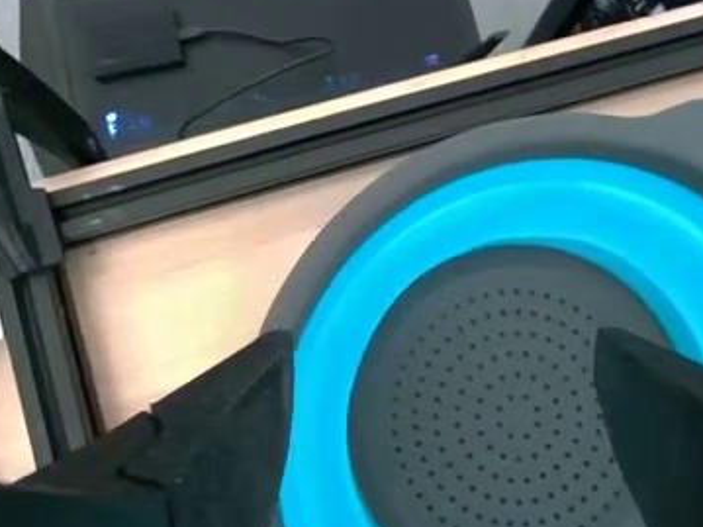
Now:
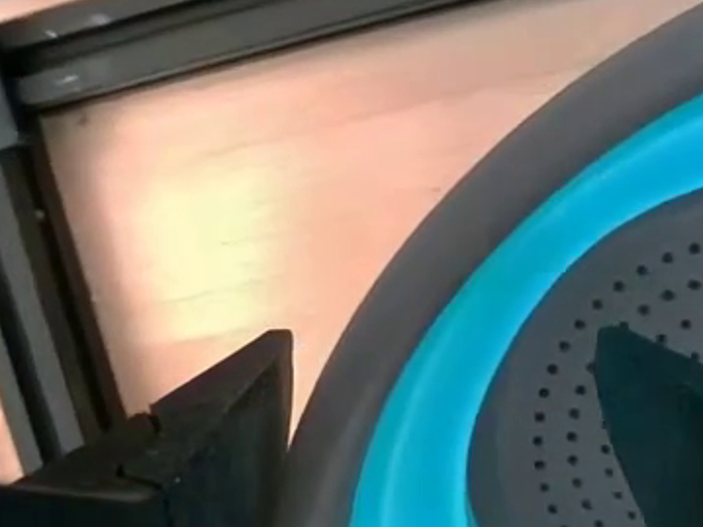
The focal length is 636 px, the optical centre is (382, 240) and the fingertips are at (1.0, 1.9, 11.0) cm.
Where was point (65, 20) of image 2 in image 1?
[95, 188]
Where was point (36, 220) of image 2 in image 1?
[61, 314]
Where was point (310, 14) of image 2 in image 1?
[238, 181]
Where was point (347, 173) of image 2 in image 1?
[262, 274]
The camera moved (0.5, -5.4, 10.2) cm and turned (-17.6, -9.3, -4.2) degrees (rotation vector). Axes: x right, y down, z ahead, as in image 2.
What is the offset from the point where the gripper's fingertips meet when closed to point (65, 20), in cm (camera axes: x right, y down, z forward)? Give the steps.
In image 1: (95, 188)
Lens distortion: small
With the camera's turn undone = (95, 188) rotated by (17.6, 9.3, 4.2) degrees = (207, -30)
Disparity in x = 207 - 65 = 142 px
Pixels from centre = 207 - 382 = -175 px
Depth = (focal length × move right - pixels from centre × move ahead) / disparity = (636 × 0.5 - (-175) × 10.2) / 142 = (318 - (-1785)) / 142 = 2103 / 142 = 14.8 cm
Right of the camera = (x - centre x) × depth / focal length = (65 - 382) × 14.8 / 636 = -7.4 cm
Down from the camera = (y - centre y) × depth / focal length = (20 - 240) × 14.8 / 636 = -5.1 cm
Offset = (right, down, depth) - fingertips = (-7.4, -5.1, 14.8) - (1.0, 1.9, 11.0) = (-8.4, -7.0, 3.8) cm
Between the fingers? no
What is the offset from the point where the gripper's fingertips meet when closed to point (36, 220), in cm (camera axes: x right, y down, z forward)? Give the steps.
In image 1: (61, 314)
Lens distortion: small
With the camera's turn undone = (61, 314) rotated by (17.6, 9.3, 4.2) degrees = (181, 99)
Disparity in x = 181 - 36 = 145 px
Pixels from centre = 181 - 382 = -201 px
Depth = (focal length × move right - pixels from centre × move ahead) / disparity = (636 × 0.5 - (-201) × 10.2) / 145 = (318 - (-2050.2)) / 145 = 2368.2 / 145 = 16.3 cm
Right of the camera = (x - centre x) × depth / focal length = (36 - 382) × 16.3 / 636 = -8.9 cm
Down from the camera = (y - centre y) × depth / focal length = (220 - 240) × 16.3 / 636 = -0.5 cm
Offset = (right, down, depth) - fingertips = (-8.9, -0.5, 16.3) - (1.0, 1.9, 11.0) = (-9.9, -2.4, 5.3) cm
Between the fingers? no
